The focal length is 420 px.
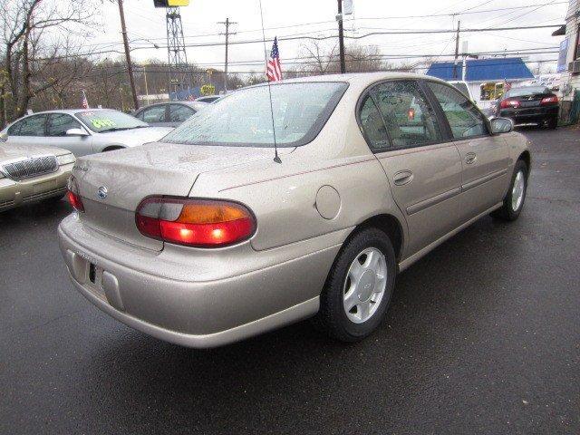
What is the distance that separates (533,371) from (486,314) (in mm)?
588

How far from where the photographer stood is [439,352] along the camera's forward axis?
2.34 m

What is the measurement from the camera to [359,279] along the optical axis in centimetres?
235

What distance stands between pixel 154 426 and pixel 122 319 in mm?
515

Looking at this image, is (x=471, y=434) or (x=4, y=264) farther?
(x=4, y=264)

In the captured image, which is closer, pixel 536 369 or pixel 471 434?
pixel 471 434

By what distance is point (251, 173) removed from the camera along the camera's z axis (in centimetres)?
190

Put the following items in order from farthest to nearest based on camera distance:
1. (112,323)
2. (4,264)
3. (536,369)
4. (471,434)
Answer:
(4,264) > (112,323) > (536,369) > (471,434)

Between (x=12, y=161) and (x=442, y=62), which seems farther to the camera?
(x=442, y=62)

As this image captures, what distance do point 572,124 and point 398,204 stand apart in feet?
51.9

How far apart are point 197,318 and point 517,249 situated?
10.2ft

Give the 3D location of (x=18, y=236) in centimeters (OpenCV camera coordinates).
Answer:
(-322, 22, 495)

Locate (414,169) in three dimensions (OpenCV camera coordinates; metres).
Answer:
(0.79, -0.30, 2.63)

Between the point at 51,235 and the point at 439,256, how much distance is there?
4.31 metres

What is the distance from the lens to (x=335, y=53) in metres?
43.4

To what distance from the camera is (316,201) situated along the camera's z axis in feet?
6.62

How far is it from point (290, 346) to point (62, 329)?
5.11ft

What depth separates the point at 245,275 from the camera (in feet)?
5.86

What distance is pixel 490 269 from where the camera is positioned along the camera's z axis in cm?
335

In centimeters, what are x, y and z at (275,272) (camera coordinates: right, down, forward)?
(-7, 25, 187)

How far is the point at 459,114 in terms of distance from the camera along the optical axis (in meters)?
3.40

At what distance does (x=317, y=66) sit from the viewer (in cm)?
4406

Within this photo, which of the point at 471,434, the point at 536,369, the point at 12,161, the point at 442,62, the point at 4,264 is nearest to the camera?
the point at 471,434
